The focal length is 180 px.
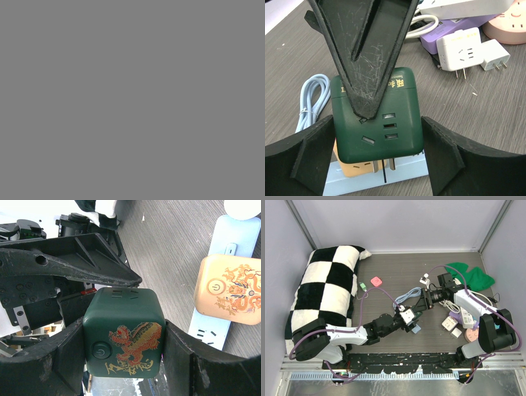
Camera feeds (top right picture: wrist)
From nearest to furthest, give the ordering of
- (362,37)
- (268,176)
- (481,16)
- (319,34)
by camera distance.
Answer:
1. (268,176)
2. (362,37)
3. (481,16)
4. (319,34)

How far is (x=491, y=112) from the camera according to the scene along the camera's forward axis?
28.8 cm

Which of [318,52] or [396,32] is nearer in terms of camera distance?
[396,32]

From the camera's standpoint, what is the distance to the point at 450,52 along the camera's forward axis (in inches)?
11.40

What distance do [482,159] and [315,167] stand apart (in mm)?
87

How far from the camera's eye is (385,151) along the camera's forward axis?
107mm

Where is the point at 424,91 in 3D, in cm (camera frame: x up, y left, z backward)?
(1.2, -5.2, -32.6)

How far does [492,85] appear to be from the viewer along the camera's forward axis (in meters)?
0.31

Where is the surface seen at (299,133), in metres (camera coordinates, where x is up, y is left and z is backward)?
(-0.021, 0.057, -0.100)

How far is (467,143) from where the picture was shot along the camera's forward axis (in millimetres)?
91

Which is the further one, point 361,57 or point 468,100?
point 468,100

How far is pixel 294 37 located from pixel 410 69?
49.8cm

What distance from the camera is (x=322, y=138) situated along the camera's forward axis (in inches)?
4.31

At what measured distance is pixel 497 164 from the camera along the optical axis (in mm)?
55

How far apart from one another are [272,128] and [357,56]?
33.6 centimetres

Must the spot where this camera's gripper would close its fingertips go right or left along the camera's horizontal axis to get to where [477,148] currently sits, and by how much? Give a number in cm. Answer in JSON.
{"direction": "right", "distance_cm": 5.2}

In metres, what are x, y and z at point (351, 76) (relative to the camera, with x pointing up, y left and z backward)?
(0.012, 0.025, -0.099)

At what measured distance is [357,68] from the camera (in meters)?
0.10

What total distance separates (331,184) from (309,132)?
168mm

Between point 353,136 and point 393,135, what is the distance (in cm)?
2.4

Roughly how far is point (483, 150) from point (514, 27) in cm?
34.3

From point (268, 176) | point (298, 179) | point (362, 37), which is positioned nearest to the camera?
point (268, 176)

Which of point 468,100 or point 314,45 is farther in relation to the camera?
point 314,45

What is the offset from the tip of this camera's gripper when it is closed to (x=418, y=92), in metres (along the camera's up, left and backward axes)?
(0.030, -0.056, -0.179)

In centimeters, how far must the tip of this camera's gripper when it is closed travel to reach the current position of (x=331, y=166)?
14.9

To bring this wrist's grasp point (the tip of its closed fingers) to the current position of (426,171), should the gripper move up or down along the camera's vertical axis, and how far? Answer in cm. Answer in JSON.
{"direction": "down", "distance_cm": 7.5}

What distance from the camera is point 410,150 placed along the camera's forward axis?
0.357ft
